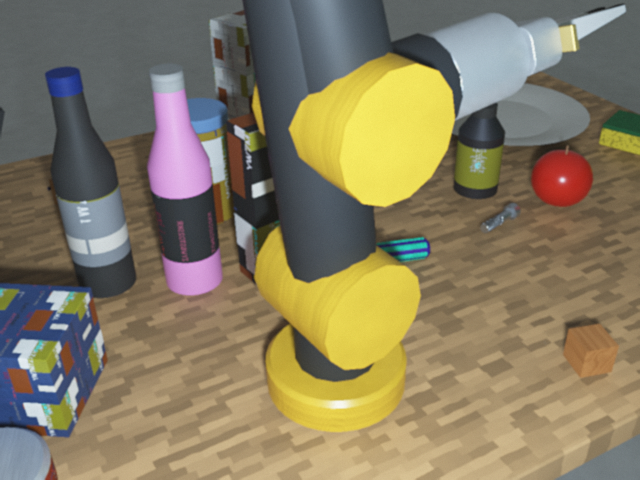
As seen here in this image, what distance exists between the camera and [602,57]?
3.468 meters

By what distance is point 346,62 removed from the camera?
425 millimetres

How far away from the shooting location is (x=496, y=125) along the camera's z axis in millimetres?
864

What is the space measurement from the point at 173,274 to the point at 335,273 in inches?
10.47

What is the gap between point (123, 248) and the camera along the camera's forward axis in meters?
0.733

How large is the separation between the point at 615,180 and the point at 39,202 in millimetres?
739

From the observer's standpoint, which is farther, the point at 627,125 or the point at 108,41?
the point at 108,41

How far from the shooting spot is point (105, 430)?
0.596m

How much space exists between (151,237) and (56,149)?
19.6cm

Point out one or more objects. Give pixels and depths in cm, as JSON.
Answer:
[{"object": "bottle", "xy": [479, 154], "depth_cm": 87.0}]

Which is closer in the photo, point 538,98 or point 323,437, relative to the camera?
point 323,437

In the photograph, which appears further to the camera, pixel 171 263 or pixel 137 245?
pixel 137 245

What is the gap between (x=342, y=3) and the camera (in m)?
0.407

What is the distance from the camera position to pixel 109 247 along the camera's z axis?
71.8cm

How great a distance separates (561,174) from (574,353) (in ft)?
0.896

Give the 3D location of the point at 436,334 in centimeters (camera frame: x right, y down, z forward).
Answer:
(11.1, 9.0, 69.0)

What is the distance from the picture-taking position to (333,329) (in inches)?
20.61

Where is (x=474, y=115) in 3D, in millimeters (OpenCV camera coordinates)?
(185, -149, 863)
